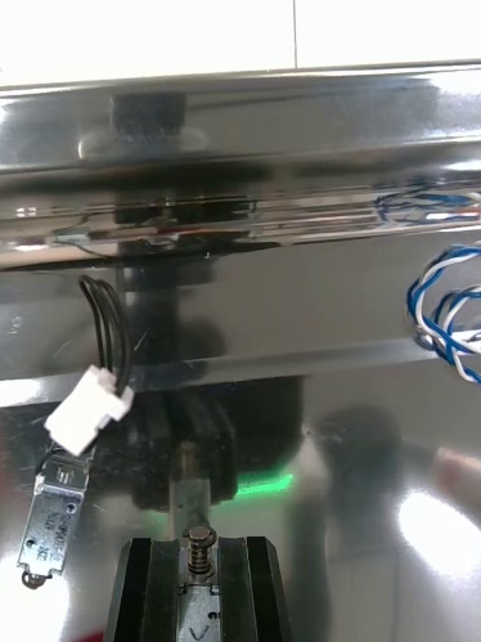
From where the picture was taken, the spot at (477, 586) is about 14.2 cm away.
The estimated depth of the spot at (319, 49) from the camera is 10.3 cm.
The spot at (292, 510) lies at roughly 12.6 cm from the camera.
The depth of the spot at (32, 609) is 12.1 cm.
